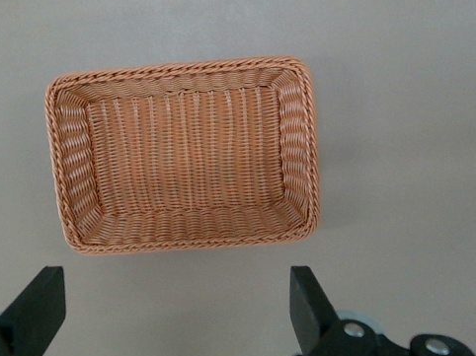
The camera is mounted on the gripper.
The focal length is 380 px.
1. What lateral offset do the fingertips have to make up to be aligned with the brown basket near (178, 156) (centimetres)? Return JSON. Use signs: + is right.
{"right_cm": -2.5}
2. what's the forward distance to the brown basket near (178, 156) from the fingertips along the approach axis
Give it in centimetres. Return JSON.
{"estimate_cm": 38.8}
